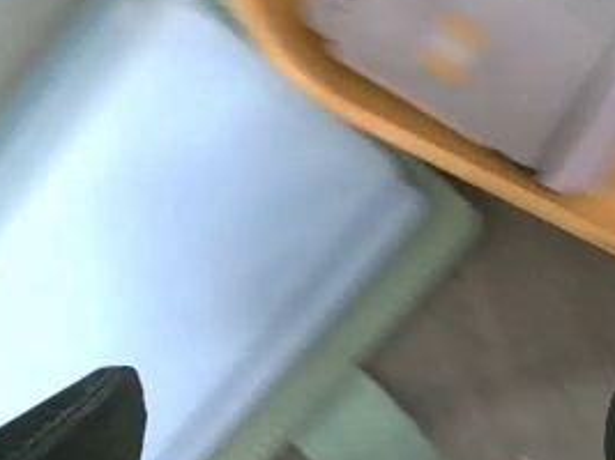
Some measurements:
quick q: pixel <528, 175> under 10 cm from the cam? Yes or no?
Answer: no
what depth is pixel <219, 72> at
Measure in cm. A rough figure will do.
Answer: about 19 cm
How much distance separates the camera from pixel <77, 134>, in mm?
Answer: about 197 mm
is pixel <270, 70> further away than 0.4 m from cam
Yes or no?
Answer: no
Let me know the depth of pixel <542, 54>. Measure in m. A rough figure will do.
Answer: about 0.18 m
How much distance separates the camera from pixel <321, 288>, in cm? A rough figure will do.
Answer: about 20 cm
